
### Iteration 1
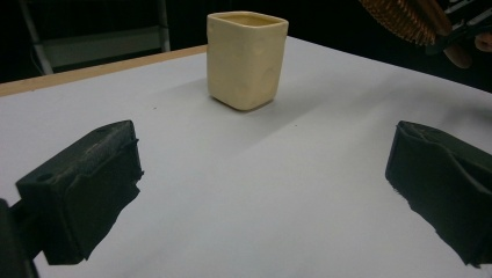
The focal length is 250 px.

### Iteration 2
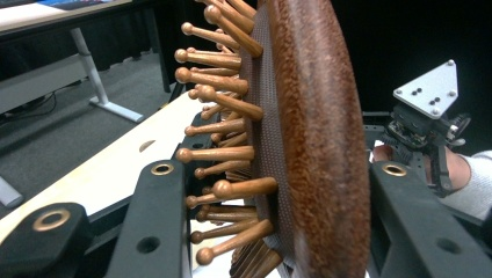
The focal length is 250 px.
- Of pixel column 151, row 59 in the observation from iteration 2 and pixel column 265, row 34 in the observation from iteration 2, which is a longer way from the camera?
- Pixel column 151, row 59 in the observation from iteration 2.
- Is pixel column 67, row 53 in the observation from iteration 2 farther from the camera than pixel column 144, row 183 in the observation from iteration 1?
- Yes.
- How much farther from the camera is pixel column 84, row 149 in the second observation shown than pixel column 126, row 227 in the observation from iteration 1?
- 50.9 inches.
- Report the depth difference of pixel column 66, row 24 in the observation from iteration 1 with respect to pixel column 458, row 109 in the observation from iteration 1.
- 41.4 inches.
